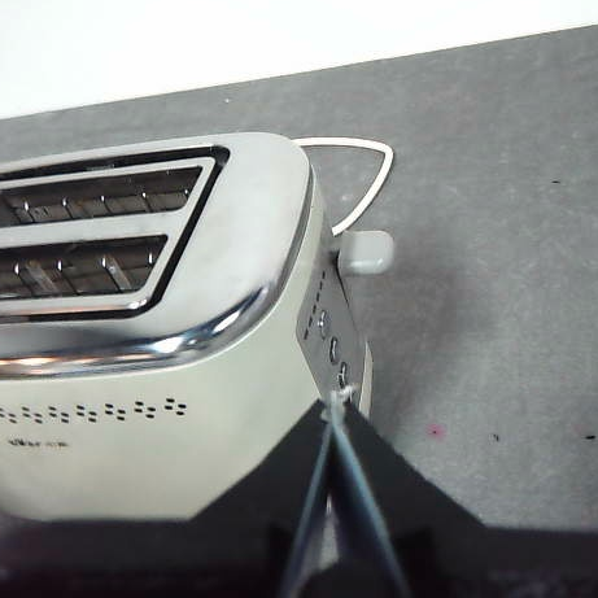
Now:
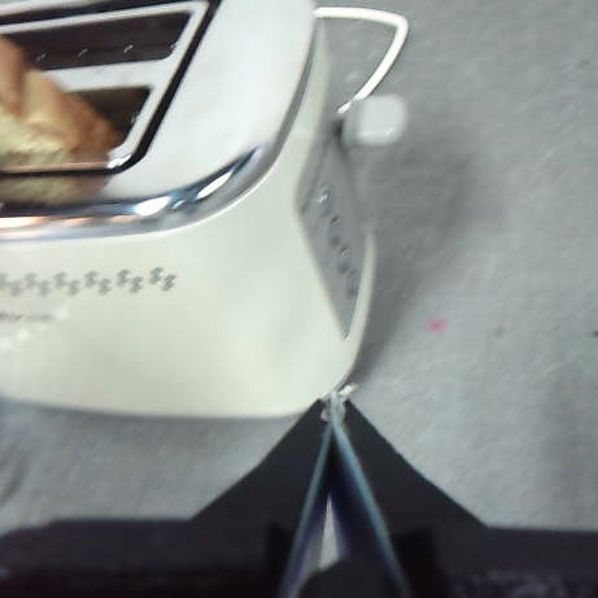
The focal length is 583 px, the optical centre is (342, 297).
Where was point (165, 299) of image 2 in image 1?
[176, 425]
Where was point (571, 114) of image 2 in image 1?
[548, 228]
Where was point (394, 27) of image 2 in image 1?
[381, 154]
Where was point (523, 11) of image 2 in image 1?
[497, 136]
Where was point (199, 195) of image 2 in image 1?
[211, 332]
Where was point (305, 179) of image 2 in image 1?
[305, 309]
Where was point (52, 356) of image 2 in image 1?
[64, 480]
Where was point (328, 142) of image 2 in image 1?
[326, 270]
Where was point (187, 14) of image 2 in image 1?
[197, 170]
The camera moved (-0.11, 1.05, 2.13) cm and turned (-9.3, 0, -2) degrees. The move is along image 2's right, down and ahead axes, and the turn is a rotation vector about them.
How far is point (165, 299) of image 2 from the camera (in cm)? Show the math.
Match in image 1: (176, 425)
Lens distortion: small
With the camera's turn undone = (176, 425) rotated by (9.3, 0, 2) degrees = (177, 323)
Parallax in y = 323 − 299 = 24 px
Pixels from centre = 323 − 297 = 26 px
Depth = (focal length × move down − pixels from centre × move ahead) / parallax = (583 × 1.05 − 26 × 2.13) / 24 = (612.15 − 55.38) / 24 = 556.77 / 24 = 23.2 cm
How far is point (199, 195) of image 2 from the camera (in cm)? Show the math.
Match in image 1: (211, 332)
Lens distortion: small
With the camera's turn undone = (211, 332) rotated by (9.3, 0, 2) degrees = (211, 233)
Parallax in y = 233 − 195 = 38 px
Pixels from centre = 233 − 297 = -64 px
Depth = (focal length × move down − pixels from centre × move ahead) / parallax = (583 × 1.05 − (-64) × 2.13) / 38 = (612.15 − (-136.32)) / 38 = 748.47 / 38 = 19.7 cm
